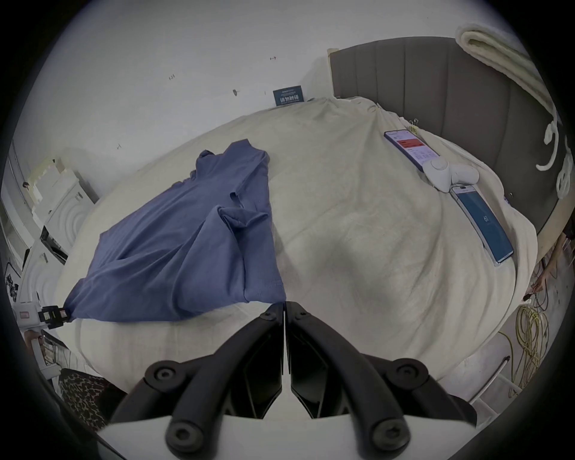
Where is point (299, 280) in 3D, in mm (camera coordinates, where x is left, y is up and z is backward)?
(-13, -54, -180)

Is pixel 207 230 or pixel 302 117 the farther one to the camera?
pixel 302 117

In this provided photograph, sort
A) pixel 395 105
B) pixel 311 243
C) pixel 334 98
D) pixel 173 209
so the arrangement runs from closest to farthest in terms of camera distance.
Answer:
pixel 311 243 < pixel 173 209 < pixel 395 105 < pixel 334 98

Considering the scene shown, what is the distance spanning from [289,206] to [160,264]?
22.4 cm

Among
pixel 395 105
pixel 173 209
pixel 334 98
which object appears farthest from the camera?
pixel 334 98

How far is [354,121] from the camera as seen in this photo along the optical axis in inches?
16.09

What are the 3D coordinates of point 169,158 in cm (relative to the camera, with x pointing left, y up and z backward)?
(59.5, 36.3, -67.2)

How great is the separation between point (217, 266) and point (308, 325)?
5.92 inches

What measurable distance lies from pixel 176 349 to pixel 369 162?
42.4 centimetres

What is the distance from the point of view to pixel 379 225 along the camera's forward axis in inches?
7.73

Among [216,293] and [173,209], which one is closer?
[216,293]

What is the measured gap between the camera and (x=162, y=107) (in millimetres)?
697

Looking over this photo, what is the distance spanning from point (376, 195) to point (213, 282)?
0.25 metres

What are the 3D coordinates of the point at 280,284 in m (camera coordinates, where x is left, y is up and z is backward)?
(0.008, -0.057, -0.172)

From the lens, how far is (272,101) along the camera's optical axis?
33.90 inches

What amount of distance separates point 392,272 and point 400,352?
8.4 centimetres

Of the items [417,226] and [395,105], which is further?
[395,105]

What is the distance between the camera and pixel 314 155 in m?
0.32

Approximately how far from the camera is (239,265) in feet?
0.63

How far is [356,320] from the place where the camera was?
14.1 centimetres

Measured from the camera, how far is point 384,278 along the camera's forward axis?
157mm

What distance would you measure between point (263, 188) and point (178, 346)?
274mm

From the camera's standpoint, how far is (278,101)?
2.844 ft
